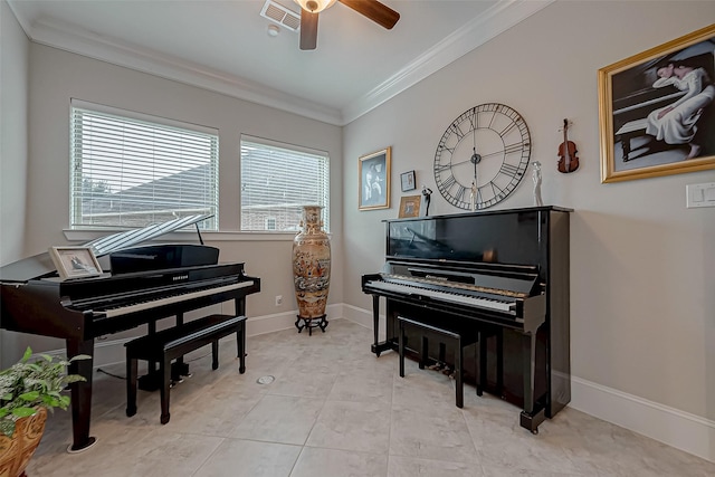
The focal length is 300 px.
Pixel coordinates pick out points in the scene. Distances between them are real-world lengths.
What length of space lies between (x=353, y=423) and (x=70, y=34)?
3.66 meters

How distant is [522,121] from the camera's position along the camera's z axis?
7.12 ft

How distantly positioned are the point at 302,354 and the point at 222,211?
1715 mm

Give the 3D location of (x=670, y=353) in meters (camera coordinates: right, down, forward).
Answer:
(1.67, 0.61, 1.58)

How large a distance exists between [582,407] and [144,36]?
14.1 ft

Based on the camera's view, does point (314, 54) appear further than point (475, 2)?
Yes

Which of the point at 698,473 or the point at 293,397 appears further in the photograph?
the point at 293,397

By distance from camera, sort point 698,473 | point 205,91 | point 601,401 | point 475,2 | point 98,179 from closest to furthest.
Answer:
point 698,473
point 601,401
point 475,2
point 98,179
point 205,91

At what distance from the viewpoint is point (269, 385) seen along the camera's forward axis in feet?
7.21

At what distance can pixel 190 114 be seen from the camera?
3.04 m

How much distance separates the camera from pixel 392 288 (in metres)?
2.43

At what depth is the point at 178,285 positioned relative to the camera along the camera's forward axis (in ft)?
6.99

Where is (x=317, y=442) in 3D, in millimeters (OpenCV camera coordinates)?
(-212, 1090, 1587)

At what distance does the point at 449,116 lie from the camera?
106 inches

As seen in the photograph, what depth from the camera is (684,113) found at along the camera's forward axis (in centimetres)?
152

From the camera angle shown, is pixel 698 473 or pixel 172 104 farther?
pixel 172 104

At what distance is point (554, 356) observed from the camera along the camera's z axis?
182cm

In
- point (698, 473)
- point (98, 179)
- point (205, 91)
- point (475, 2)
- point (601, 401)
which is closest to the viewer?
point (698, 473)

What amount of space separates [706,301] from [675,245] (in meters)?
0.30

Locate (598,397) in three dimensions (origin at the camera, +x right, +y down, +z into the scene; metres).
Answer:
(1.46, 0.96, 1.81)

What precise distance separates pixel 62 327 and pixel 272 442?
1.22 meters

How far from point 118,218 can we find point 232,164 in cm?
117

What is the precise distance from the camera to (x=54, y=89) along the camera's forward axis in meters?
2.41
